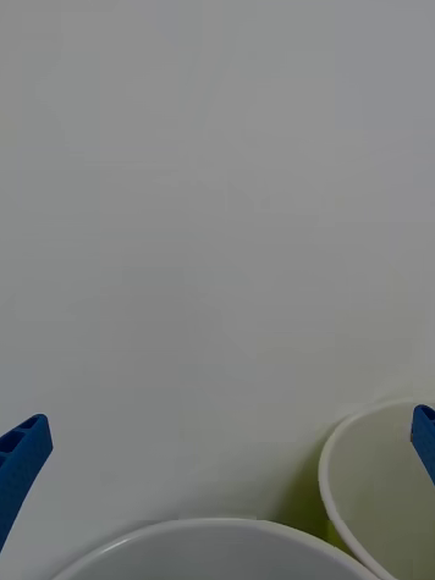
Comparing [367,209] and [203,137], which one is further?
[367,209]

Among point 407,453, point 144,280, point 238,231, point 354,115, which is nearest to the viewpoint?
point 144,280

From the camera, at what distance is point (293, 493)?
0.360 meters

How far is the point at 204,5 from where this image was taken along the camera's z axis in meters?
0.230

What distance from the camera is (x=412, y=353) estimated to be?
0.399m

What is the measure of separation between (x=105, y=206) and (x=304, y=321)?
157mm

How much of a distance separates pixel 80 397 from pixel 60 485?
0.158 feet

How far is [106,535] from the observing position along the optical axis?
0.272 meters

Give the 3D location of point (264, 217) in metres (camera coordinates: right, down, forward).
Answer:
(0.027, -0.042, 0.277)

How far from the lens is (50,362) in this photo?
0.224 m

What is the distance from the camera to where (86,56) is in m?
0.204

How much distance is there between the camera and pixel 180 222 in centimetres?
24.5

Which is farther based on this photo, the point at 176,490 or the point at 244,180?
the point at 176,490

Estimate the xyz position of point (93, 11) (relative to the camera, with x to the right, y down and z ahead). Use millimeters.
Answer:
(-52, -118, 203)

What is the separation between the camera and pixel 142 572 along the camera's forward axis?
27.1 centimetres

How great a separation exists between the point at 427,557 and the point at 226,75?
407 mm

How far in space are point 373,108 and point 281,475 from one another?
0.861 ft

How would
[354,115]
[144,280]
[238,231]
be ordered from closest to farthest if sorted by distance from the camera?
[144,280] → [238,231] → [354,115]

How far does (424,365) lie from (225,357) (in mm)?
220

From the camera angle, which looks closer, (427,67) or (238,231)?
(238,231)

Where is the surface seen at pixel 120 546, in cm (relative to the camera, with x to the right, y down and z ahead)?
(-5.4, 14.2, 26.6)

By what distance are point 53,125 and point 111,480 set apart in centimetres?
18.3

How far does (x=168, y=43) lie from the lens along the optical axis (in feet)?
0.733
